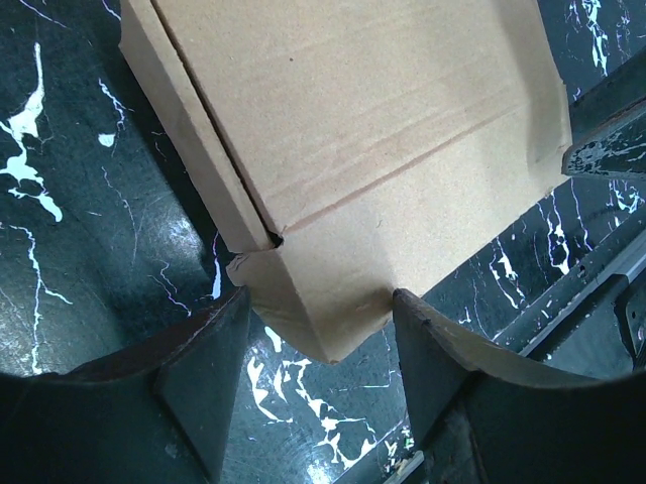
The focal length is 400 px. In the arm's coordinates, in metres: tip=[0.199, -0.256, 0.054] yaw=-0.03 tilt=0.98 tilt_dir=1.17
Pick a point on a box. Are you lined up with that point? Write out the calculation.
Box: pixel (333, 182)
Spot straight below the gripper: (319, 296)
Offset right in the image ≈ -0.005 m (measured in the arm's xy plane; from this camera angle, the point appears right of the landing spot)
Offset up in the image ≈ 0.040 m
Image right, in the arm's axes = (cos(yaw), sin(yaw)) = (cos(-0.03), sin(-0.03)) = (1.000, -0.030)
Image up, in the arm's axes = (-sin(yaw), cos(yaw)) = (0.030, 1.000)
Move = offset right × image right + offset up × image up = -0.005 × (1.000, -0.030) + 0.040 × (0.030, 1.000) = (-0.004, 0.040) m
New position = tip + move = (0.199, -0.256) + (-0.004, 0.040) = (0.195, -0.216) m
Distance to move = √((-0.004)² + 0.040²) = 0.040 m
Lined up (within 0.02 m)? 0.040 ≥ 0.02, so no
